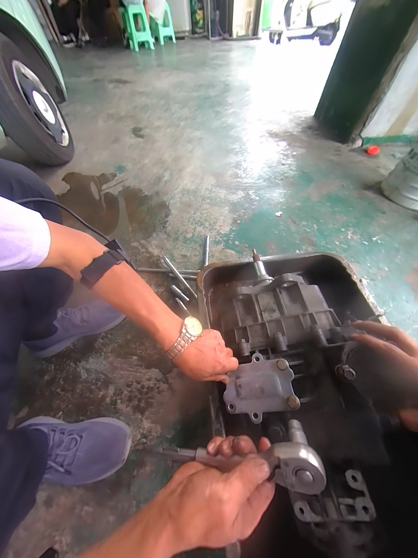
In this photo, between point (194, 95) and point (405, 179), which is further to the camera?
point (194, 95)

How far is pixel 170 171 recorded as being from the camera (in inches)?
39.08

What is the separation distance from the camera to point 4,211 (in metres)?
0.19

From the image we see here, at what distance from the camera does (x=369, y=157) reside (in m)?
0.96

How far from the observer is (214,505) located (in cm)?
16.6

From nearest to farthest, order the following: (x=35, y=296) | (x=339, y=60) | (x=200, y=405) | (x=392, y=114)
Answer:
1. (x=35, y=296)
2. (x=200, y=405)
3. (x=392, y=114)
4. (x=339, y=60)

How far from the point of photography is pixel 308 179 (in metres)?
0.88

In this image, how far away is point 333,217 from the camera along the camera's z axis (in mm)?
742

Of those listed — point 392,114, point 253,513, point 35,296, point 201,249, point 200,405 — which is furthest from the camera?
point 392,114

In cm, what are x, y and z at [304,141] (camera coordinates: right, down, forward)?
(60.4, -86.2, 111.0)

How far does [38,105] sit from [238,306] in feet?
4.64

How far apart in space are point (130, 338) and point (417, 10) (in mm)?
1683

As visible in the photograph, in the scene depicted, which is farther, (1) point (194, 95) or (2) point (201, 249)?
(1) point (194, 95)

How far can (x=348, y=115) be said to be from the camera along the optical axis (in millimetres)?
1096

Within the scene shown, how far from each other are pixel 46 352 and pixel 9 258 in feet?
1.42

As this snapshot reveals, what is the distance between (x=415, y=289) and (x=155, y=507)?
33.09 inches

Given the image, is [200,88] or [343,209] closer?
[343,209]

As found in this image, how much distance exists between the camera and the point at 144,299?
0.29m

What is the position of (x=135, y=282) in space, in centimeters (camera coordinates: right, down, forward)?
(-12.1, 0.6, 29.1)

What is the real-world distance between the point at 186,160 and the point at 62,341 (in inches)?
42.83

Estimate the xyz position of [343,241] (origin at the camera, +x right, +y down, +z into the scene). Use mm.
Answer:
(516, -143, 677)

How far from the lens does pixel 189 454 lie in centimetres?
24.2

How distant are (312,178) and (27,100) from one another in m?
1.41
